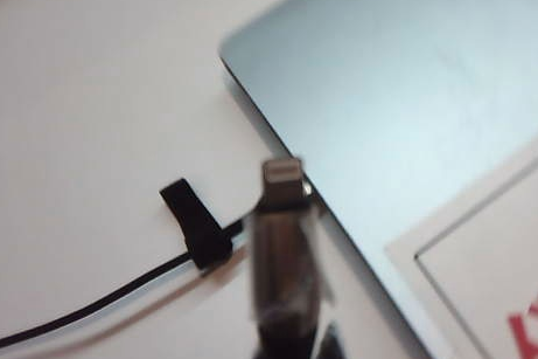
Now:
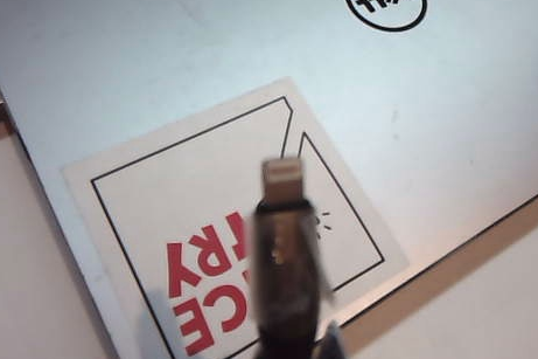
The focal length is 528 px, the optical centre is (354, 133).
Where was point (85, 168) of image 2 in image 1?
[406, 244]
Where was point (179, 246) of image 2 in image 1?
[519, 317]
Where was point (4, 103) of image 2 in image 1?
[314, 190]
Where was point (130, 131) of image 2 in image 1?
[432, 200]
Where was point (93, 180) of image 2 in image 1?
[417, 256]
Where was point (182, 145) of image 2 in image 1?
[488, 206]
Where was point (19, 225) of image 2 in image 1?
[350, 307]
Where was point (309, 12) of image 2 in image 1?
out of view
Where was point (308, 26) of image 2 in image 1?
out of view
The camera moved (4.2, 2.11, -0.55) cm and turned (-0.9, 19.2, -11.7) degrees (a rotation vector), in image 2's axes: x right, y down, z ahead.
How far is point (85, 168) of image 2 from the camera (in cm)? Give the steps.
Match in image 1: (406, 244)
Lens distortion: small
With the camera's turn undone = (406, 244) rotated by (0.9, -19.2, 11.7) degrees = (204, 229)
Disparity in x = 204 - 85 = 119 px
Pixels from centre = 204 - 354 = -150 px
Depth = (focal length * move right - pixels from centre * move ahead) / disparity = (528 * 4.2 - (-150) * (-0.55)) / 119 = (2217.6 - 82.5) / 119 = 2135.1 / 119 = 17.9 cm
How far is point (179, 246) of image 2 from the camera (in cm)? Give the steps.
Match in image 1: (519, 317)
Lens distortion: small
With the camera's turn undone = (519, 317) rotated by (0.9, -19.2, 11.7) degrees = (300, 312)
Disparity in x = 300 - 179 = 121 px
Pixels from centre = 300 - 354 = -54 px
Depth = (focal length * move right - pixels from centre * move ahead) / disparity = (528 * 4.2 - (-54) * (-0.55)) / 121 = (2217.6 - 29.7) / 121 = 2187.9 / 121 = 18.1 cm
